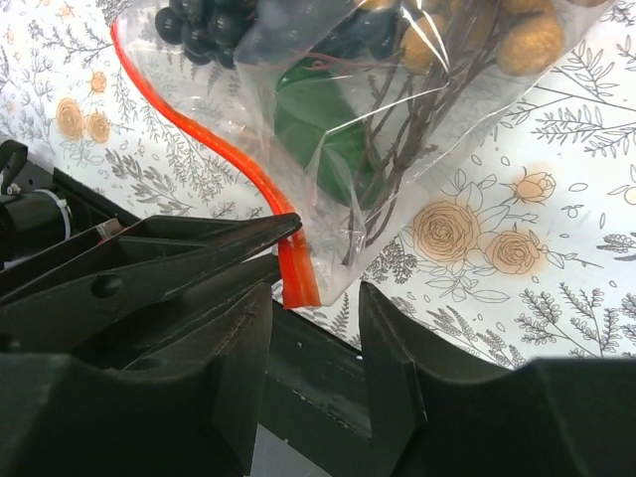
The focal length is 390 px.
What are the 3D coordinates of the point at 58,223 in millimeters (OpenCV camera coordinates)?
(-255, -19, 378)

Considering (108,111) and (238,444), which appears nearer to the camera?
(238,444)

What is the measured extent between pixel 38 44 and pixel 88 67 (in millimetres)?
72

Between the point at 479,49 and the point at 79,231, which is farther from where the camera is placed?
the point at 79,231

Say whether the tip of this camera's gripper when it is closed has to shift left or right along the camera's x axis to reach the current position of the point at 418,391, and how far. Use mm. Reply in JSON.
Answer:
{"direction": "right", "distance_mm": 17}

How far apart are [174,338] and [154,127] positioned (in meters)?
0.238

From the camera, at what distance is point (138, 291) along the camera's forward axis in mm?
140

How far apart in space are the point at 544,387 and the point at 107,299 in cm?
13.7

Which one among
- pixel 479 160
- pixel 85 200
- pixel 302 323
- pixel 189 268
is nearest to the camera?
pixel 189 268

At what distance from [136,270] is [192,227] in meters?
0.051

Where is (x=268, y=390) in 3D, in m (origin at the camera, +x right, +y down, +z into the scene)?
(-0.043, 0.128, 0.338)

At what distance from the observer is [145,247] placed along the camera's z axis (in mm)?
171

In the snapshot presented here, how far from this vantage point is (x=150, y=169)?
0.339 meters

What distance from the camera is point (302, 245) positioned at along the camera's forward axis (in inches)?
6.76

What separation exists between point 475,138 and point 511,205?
0.044 metres

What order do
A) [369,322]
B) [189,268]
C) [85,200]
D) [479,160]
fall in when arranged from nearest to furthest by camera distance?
[369,322], [189,268], [479,160], [85,200]

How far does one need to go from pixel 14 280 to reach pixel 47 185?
1.014 feet

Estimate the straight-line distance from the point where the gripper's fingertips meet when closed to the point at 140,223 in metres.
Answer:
0.097

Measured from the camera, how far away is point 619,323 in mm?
215

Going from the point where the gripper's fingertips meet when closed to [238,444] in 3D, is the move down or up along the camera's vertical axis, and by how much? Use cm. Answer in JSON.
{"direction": "down", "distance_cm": 2.7}

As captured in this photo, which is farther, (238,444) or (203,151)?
(203,151)

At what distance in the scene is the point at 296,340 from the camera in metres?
0.313

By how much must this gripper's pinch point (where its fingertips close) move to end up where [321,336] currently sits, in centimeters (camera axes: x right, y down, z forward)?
(0.4, 5.3, 15.3)

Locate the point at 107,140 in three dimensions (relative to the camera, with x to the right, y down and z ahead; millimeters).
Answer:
(-192, -93, 354)

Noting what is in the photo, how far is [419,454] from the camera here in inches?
2.57

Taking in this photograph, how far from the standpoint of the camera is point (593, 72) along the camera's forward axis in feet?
0.639

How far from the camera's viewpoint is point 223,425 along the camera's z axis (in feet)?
0.245
